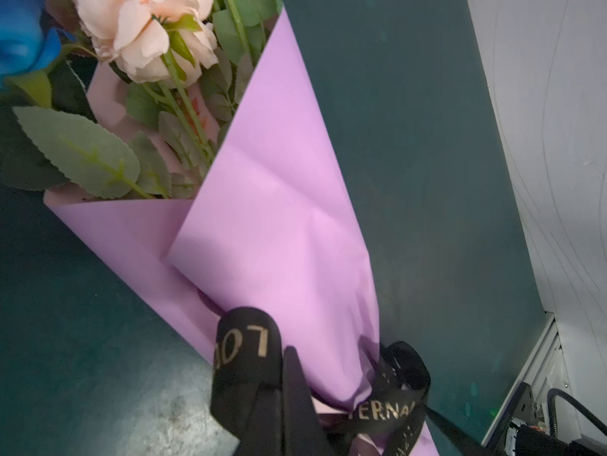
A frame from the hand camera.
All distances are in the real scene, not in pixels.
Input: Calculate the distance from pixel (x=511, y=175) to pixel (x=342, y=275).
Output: Roughly 593 mm.
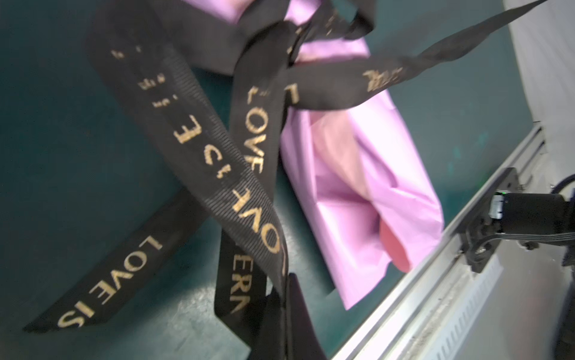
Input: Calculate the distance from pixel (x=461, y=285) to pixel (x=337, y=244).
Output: Roughly 246 mm.
